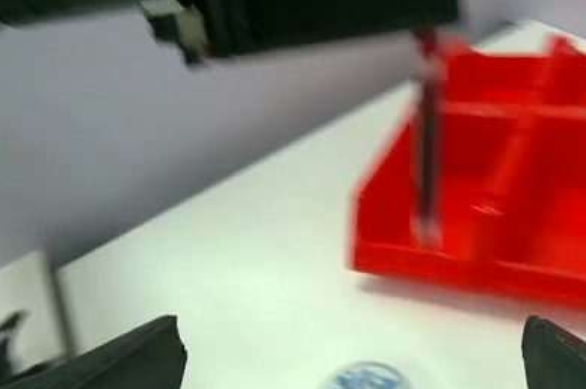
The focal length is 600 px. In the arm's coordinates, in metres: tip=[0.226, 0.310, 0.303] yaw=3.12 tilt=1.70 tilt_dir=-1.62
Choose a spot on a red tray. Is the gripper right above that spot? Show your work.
Red tray: pixel (553, 136)
Going straight down, the gripper lands: below the picture
Gap right in the picture ≈ 0.124 m
Gap up in the picture ≈ 0.378 m
Picture right, in the arm's axes = (cos(yaw), sin(yaw)) = (cos(3.12), sin(3.12)) = (-1.000, 0.022)
Picture up, in the arm's axes = (-sin(yaw), cos(yaw)) = (-0.022, -1.000)
Move = gap right × picture right + gap up × picture up = 0.124 × (-1.000, 0.022) + 0.378 × (-0.022, -1.000) = (-0.132, -0.375) m
New position = tip + move = (0.226, 0.310) + (-0.132, -0.375) = (0.094, -0.065) m
Length of the move = √((-0.132)² + (-0.375)²) = 0.398 m
Lined up (within 0.02 m)? 0.398 ≥ 0.02, so no
